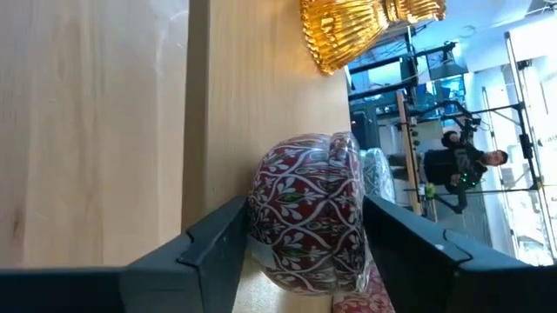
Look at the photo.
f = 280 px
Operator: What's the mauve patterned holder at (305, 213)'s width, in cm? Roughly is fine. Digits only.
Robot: 4
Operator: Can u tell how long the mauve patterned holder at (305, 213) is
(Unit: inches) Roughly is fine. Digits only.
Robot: 2
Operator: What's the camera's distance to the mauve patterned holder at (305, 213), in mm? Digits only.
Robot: 87
